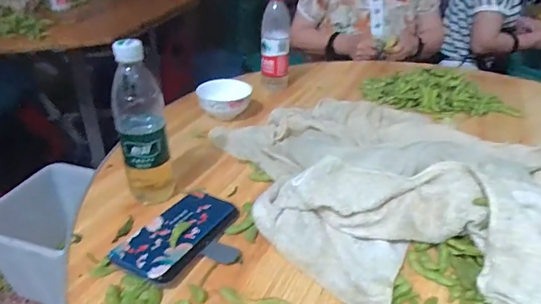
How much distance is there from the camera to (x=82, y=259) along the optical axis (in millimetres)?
477

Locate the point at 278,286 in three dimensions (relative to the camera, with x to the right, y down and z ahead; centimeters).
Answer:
(0.9, 15.5, 45.0)

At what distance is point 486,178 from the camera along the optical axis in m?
0.447

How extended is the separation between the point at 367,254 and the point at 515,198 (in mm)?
175

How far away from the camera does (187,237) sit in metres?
0.480

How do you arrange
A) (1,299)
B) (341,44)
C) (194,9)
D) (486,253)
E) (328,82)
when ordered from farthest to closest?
1. (194,9)
2. (1,299)
3. (341,44)
4. (328,82)
5. (486,253)

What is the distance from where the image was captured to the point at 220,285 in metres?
0.447

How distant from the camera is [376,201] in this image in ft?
1.612

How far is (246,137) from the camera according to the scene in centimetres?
69.2

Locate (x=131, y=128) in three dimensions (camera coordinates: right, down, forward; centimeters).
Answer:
(-18.8, -3.2, 52.9)

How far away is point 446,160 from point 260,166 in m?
0.280

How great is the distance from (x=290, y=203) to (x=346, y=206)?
8.1cm

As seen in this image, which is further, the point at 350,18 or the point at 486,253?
the point at 350,18

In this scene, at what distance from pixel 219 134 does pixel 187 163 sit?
0.391 ft

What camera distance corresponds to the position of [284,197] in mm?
540

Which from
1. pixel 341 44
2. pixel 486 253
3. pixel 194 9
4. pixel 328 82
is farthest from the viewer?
pixel 194 9

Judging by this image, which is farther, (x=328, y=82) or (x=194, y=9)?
(x=194, y=9)

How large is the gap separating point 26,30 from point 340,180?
47.55 inches

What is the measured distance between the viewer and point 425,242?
0.481 meters

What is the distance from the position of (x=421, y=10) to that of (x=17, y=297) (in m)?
1.677

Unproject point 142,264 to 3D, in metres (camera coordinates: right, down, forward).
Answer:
(-0.144, 0.127, 0.440)

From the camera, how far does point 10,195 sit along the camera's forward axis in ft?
4.160

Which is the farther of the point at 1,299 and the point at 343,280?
the point at 1,299
